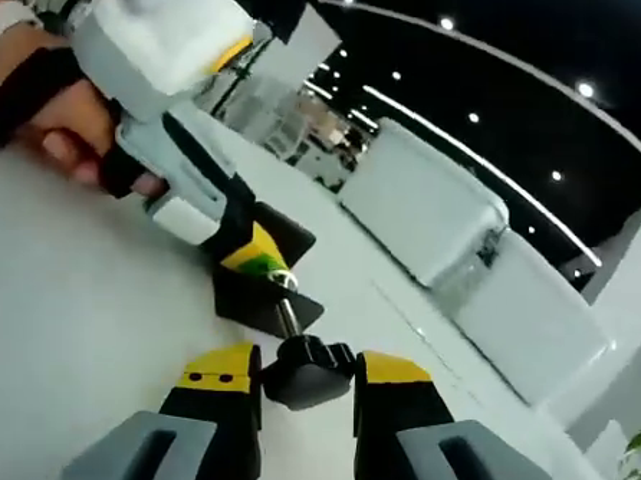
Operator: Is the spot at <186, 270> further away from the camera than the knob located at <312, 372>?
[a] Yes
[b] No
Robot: a
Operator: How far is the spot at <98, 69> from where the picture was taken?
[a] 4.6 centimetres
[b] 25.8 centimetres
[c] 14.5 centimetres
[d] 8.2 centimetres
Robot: d
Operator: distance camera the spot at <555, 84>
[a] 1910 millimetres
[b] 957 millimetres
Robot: a
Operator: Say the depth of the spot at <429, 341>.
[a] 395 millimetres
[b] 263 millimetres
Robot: a
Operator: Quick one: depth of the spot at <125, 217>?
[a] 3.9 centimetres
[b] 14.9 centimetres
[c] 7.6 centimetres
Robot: b
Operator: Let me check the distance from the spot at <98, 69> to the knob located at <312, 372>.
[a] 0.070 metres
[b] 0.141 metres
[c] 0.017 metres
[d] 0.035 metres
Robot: b
